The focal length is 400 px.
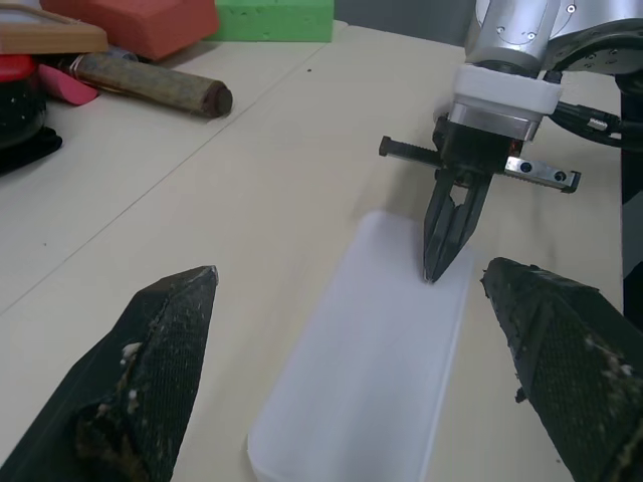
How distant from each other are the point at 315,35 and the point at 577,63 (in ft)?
1.49

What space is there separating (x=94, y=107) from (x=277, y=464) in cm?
45.7

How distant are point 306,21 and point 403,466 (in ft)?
1.98

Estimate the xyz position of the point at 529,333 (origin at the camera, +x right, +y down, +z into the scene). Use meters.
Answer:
(0.043, 0.018, 0.081)

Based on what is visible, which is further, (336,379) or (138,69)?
(138,69)

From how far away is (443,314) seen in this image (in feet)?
0.90

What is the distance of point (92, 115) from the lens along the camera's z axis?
0.46 metres

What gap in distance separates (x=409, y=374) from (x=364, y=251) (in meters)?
0.10

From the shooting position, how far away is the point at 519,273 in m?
0.09

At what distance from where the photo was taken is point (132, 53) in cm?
53.3

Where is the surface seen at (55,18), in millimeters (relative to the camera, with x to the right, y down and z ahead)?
(-354, -301, 530)

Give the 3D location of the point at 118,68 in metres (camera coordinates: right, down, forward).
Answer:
(-0.241, -0.208, 0.472)

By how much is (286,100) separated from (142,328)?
1.520ft

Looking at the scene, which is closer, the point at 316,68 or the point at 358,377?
the point at 358,377

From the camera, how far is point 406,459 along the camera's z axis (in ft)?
0.71

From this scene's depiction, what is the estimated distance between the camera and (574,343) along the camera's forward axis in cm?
6.8

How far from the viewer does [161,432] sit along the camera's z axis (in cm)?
6.6

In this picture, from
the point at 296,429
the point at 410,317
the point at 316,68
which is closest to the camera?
the point at 296,429

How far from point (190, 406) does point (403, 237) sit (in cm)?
26.1

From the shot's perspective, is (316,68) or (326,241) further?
(316,68)

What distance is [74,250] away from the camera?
12.44 inches

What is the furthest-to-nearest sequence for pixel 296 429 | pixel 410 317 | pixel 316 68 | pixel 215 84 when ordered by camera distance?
pixel 316 68 > pixel 215 84 > pixel 410 317 > pixel 296 429

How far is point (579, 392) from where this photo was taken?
66mm
